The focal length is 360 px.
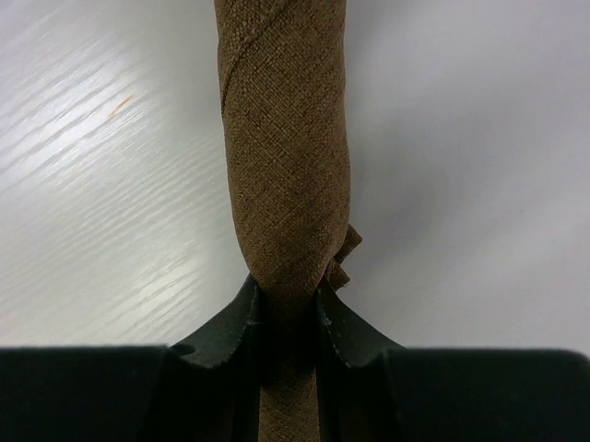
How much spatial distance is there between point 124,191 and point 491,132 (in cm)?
15.4

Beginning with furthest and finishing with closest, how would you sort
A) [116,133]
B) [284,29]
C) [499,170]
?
[499,170] → [116,133] → [284,29]

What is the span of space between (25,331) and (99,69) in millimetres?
112

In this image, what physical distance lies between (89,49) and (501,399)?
6.08 inches

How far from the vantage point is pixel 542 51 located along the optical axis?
0.15 meters

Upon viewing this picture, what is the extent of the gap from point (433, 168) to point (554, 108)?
2.29 inches

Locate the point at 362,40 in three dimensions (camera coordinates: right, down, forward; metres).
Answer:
(0.027, -0.070, 0.138)

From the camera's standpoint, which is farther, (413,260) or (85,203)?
(413,260)

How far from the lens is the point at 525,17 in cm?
14.2

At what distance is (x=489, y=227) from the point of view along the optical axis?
0.16 meters

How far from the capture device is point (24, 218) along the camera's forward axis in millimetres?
140

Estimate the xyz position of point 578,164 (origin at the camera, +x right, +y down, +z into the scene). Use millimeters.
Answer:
(128, -26, 160)

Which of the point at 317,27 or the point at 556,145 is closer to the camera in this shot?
the point at 317,27

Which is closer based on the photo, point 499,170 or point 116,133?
point 116,133

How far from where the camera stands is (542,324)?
0.588 ft

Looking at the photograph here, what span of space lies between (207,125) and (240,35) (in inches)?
1.51

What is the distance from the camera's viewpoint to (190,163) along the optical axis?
142 mm

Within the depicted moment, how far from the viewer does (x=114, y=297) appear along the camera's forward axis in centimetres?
15.2

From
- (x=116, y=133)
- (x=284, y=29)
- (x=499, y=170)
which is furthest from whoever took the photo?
(x=499, y=170)

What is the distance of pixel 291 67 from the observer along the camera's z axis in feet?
0.37

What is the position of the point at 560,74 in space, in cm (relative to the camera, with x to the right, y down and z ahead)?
(11.2, -6.2, 14.9)

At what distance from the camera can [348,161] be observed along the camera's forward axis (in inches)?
5.09

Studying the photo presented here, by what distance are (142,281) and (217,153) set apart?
6.3 cm
